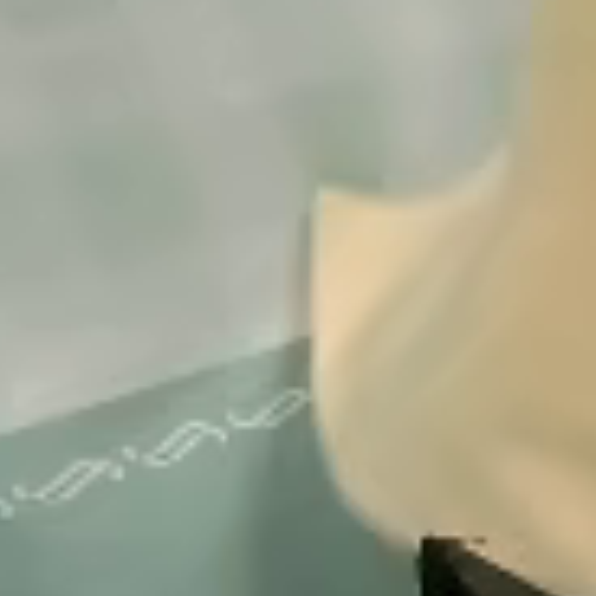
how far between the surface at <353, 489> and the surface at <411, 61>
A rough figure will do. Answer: 0.15 meters
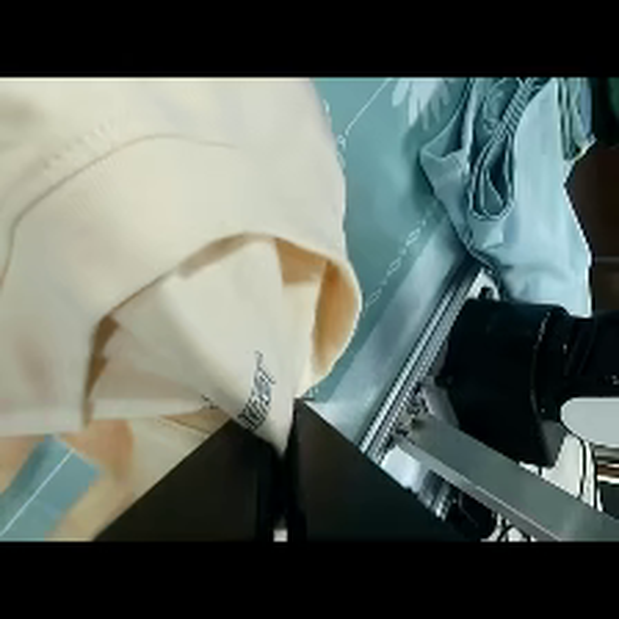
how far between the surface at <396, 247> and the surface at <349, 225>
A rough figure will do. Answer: 0.06 meters
